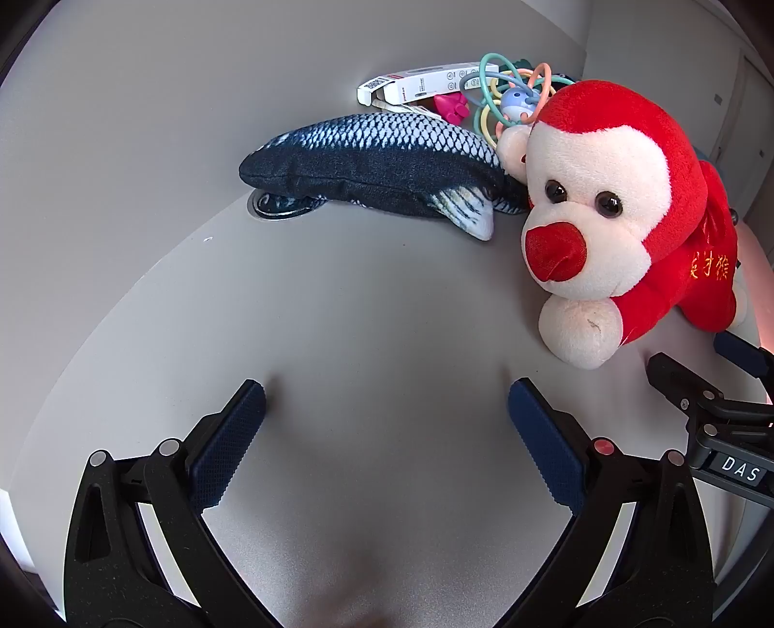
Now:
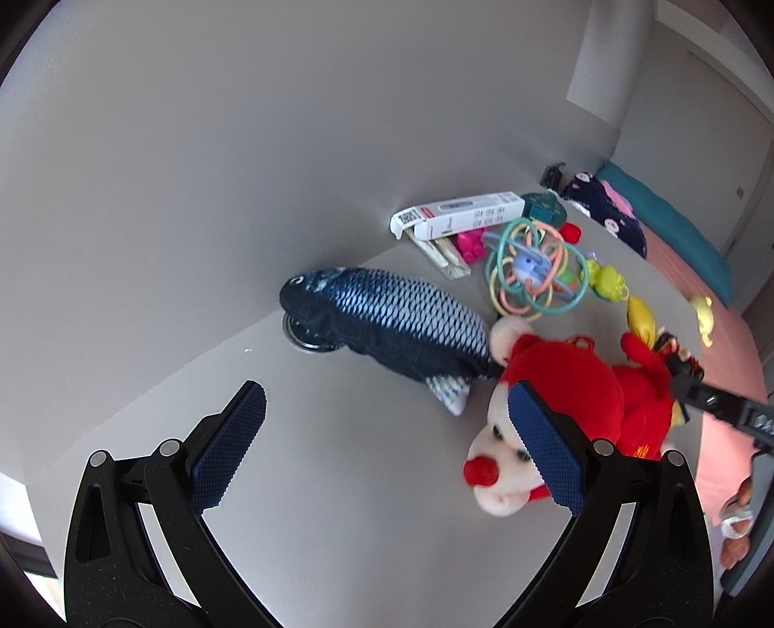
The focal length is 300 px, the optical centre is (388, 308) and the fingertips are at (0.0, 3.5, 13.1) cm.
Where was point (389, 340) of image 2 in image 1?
[372, 161]
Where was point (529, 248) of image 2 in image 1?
[514, 79]
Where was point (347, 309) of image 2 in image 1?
[315, 145]
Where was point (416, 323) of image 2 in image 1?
[402, 136]
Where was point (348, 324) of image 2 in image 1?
[318, 160]
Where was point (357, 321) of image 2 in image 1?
[329, 152]
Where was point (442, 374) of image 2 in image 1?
[451, 187]
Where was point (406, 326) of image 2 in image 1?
[390, 141]
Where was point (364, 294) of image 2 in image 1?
[333, 128]
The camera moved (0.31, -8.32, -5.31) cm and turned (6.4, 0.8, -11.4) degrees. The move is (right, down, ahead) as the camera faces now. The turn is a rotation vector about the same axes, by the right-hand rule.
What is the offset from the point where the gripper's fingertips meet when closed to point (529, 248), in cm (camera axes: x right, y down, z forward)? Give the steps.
In image 1: (514, 79)
Lens distortion: too large to triangulate
Estimated depth: about 23.8 cm
Right of the camera: about 12.3 cm
Down from the camera: about -5.3 cm
Offset = (right, down, depth) - fingertips = (12.3, -5.3, 23.8) - (0.0, 3.5, 13.1) = (12.3, -8.8, 10.7) cm
Would closing now pinch that exact spot? no
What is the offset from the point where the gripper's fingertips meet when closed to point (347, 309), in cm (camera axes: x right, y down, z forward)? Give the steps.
In image 1: (315, 145)
Lens distortion: too large to triangulate
Estimated depth: about 21.2 cm
Right of the camera = (x - centre x) * depth / focal length = (347 - 388) * 21.2 / 300 = -2.9 cm
Down from the camera = (y - centre y) * depth / focal length = (309 - 308) * 21.2 / 300 = 0.1 cm
Offset = (right, down, depth) - fingertips = (-2.9, 0.1, 21.2) - (0.0, 3.5, 13.1) = (-2.9, -3.4, 8.1) cm
Would closing now pinch that exact spot? no
